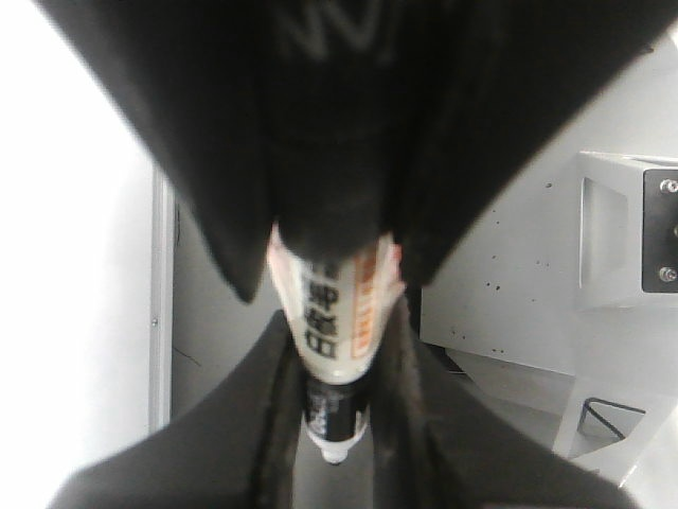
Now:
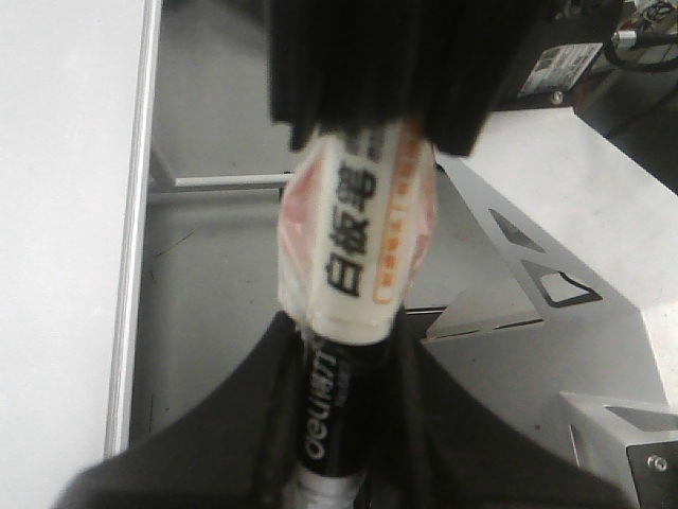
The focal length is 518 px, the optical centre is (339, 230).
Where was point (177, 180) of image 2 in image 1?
out of view
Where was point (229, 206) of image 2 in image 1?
out of view
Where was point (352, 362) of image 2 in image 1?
moved
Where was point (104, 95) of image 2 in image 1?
out of view
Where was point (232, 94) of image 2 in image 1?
out of view
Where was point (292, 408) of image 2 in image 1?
on the gripper
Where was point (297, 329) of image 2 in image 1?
on the gripper
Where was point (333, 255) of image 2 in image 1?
moved
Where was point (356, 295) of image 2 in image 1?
moved
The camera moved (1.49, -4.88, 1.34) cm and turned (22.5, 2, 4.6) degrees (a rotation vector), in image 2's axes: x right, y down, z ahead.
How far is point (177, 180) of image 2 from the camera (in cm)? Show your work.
Match in image 1: out of view, so can't triangulate
Depth ≈ 110.9 cm
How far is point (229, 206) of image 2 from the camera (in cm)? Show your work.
Match in image 1: out of view, so can't triangulate
Depth ≈ 121.7 cm
